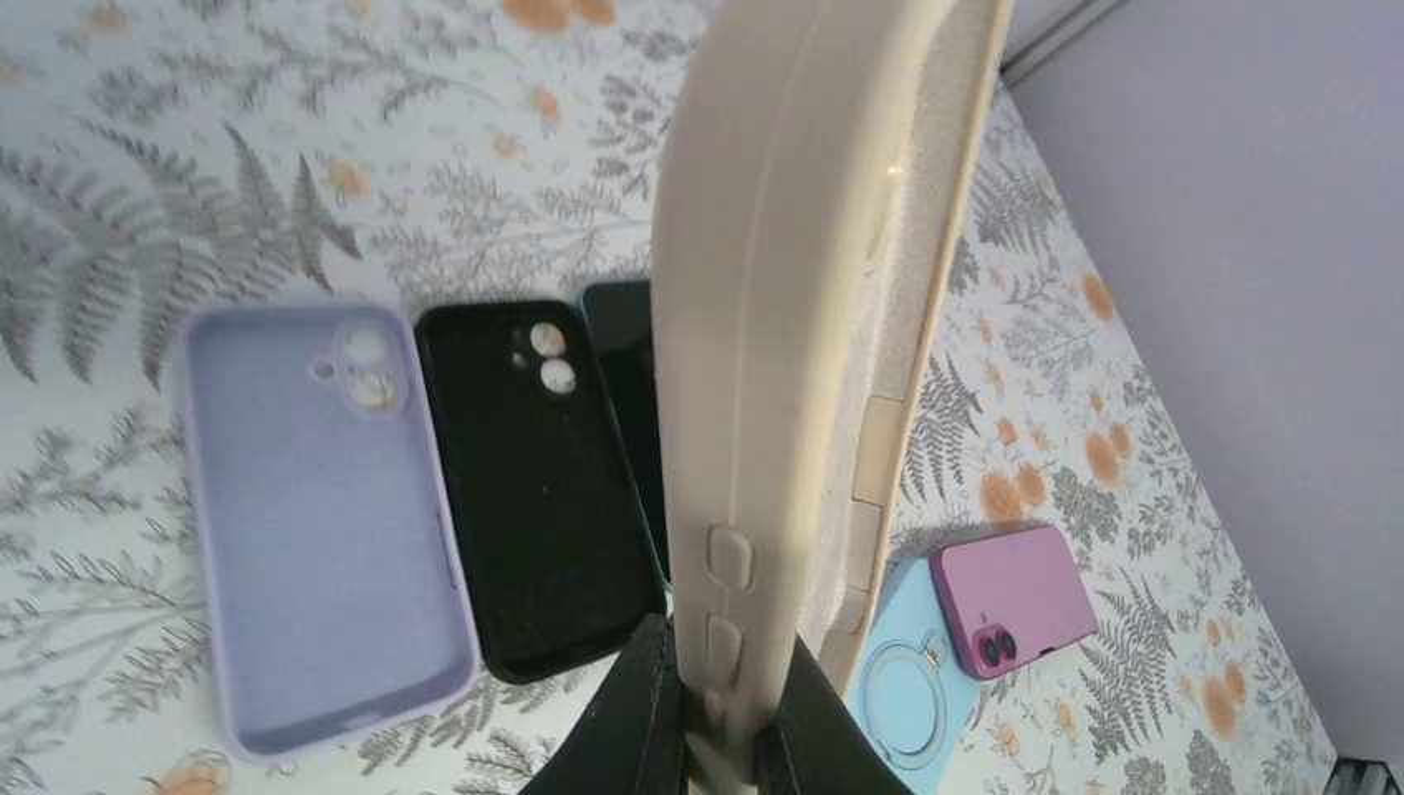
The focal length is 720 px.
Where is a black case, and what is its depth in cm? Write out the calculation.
Position in the image: (548, 517)
Edges: (502, 306), (582, 663)
Span in pixels = √((582 − 502)² + (663 − 306)²) = 366 px
Physical span ≈ 15.1 cm
Depth = focal length × physical span / span in pixels = 720 × 15.1 / 366 = 29.7 cm
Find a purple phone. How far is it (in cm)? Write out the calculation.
Position in the image: (1010, 592)
Edges: (993, 536), (1033, 657)
Span in pixels = √((1033 − 993)² + (657 − 536)²) = 127 px
Physical span ≈ 6.9 cm
Depth = focal length × physical span / span in pixels = 720 × 6.9 / 127 = 39.1 cm
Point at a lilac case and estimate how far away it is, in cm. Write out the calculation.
Position in the image: (343, 638)
Edges: (291, 307), (357, 733)
Span in pixels = √((357 − 291)² + (733 − 307)²) = 431 px
Physical span ≈ 15.1 cm
Depth = focal length × physical span / span in pixels = 720 × 15.1 / 431 = 25.2 cm
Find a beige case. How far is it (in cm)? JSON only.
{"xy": [835, 86], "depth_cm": 4.7}
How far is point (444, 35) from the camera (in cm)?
34.9
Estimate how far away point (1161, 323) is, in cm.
68.6
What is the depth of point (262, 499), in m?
0.241
